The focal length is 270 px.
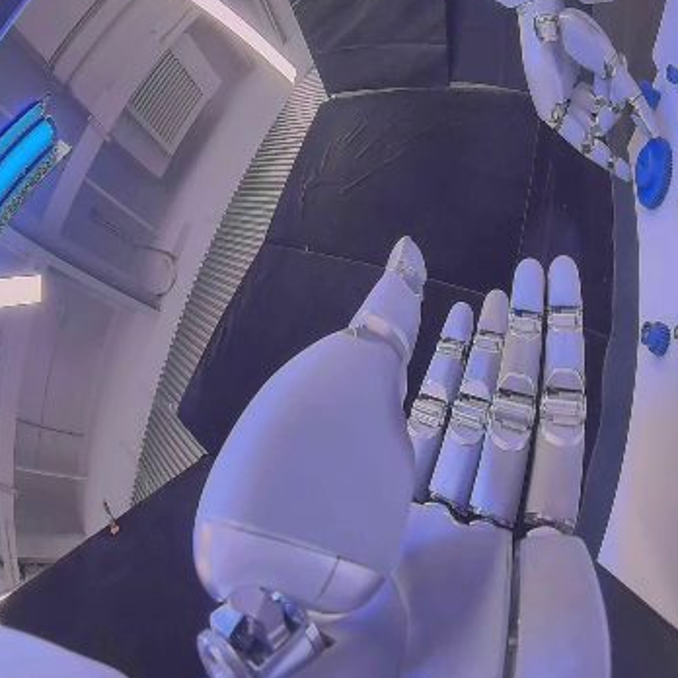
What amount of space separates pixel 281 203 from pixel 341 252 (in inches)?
17.53

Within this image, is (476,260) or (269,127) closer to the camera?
(476,260)

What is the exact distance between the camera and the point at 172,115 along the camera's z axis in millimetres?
1462

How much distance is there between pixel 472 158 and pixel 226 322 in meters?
1.082

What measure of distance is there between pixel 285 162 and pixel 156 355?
1.134 m

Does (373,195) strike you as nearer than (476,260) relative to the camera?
No

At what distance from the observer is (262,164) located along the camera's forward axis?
1.413 m

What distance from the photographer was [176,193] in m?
1.545

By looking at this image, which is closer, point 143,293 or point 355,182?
point 355,182

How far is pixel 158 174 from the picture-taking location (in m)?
1.546

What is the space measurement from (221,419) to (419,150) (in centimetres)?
109.0

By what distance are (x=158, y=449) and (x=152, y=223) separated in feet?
3.887

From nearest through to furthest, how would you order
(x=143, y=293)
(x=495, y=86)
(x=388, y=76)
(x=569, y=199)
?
(x=569, y=199), (x=495, y=86), (x=388, y=76), (x=143, y=293)

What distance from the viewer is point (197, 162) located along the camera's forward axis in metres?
1.573

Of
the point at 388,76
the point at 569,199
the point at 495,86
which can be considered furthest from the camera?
the point at 388,76

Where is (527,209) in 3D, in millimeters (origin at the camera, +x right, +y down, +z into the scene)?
(563, -327, 636)

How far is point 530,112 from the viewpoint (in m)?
0.713

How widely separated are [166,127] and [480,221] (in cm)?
205.6

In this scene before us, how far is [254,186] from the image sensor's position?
4.517 feet

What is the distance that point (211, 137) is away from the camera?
1.600 meters

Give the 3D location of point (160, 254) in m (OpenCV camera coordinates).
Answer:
(-1.172, -0.442, 1.497)

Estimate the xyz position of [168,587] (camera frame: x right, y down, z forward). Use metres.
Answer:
(-0.495, 0.540, 0.529)

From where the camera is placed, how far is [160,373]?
1.331 metres
